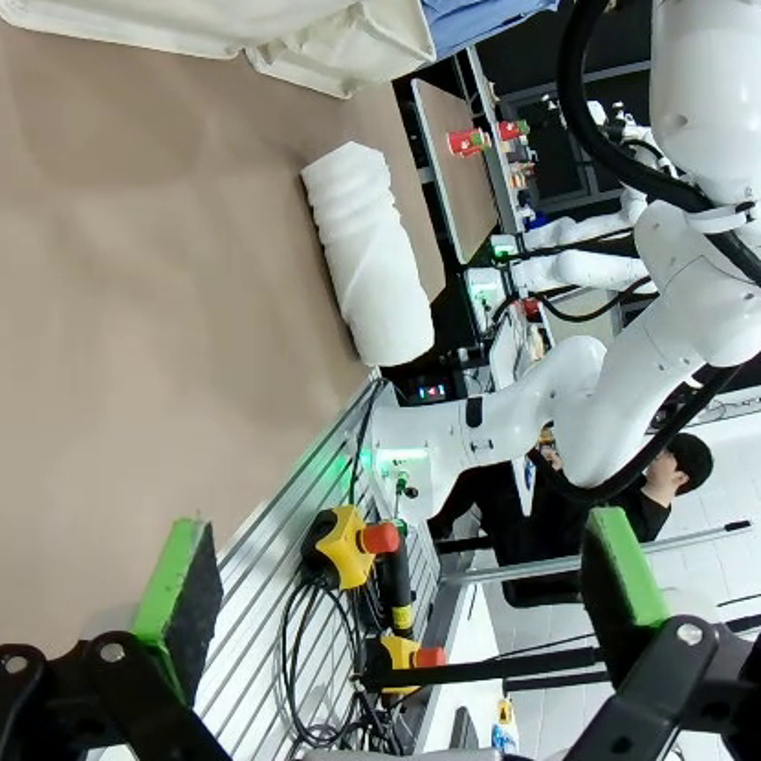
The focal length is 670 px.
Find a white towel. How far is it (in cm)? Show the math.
Pixel: (376, 253)
Edges: (335, 150), (402, 361)
Span in the image = sqrt((402 - 335)^2 + (361 - 150)^2) = 221 px
Actual span: about 20.7 cm
Depth = focal length * actual span / span in the image = 670 * 20.7 / 221 = 62.8 cm
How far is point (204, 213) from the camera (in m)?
0.445
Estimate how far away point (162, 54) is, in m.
0.422
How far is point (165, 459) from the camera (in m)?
0.353
